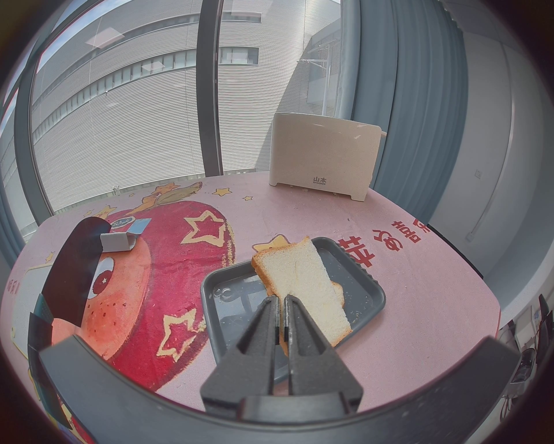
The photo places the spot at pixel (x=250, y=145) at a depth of 66 centimetres.
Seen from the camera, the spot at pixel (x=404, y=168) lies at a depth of 82 centimetres.
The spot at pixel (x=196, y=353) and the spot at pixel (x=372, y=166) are 38 centimetres apart.
